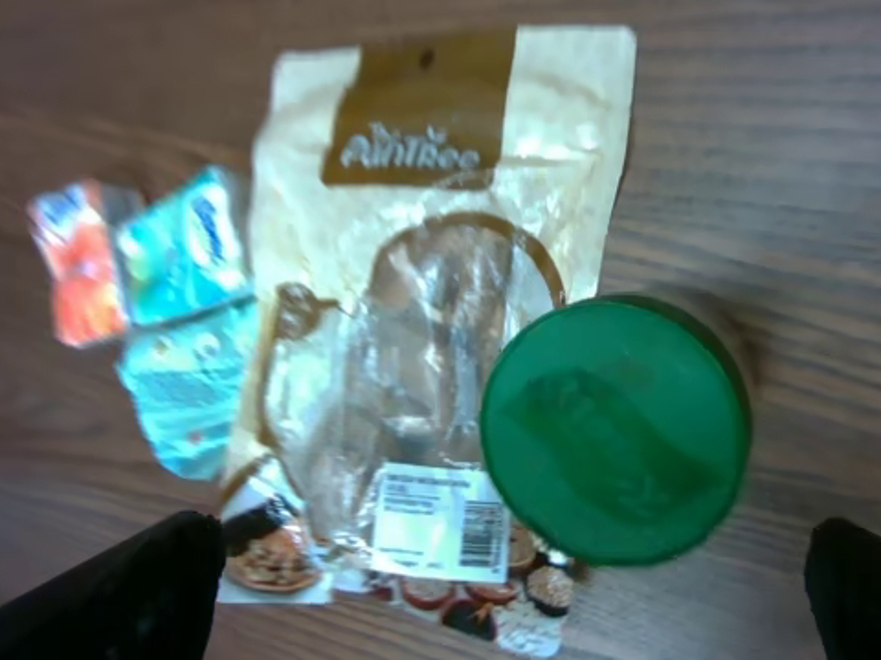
Suppose each object is pasted where the other one was. Is the green-lidded jar now to the right or left of the tan pouch?
left
With y measured downward from the top of the image, whose center has the lower y number, the green-lidded jar or the tan pouch?
the tan pouch
If a robot asked for the rightmost of the tan pouch and the green-lidded jar picked the tan pouch, did it make a mistake?
yes
If someone viewed this photo upside down, would the tan pouch look lower than the green-lidded jar to them?
yes
If a cord tied at the lens exactly reached the tan pouch, would it be too short for the green-lidded jar?
no
Which direction should the tan pouch be pushed, toward the camera or away from the camera, so it ends up the same distance from the lens as the green-lidded jar?
toward the camera
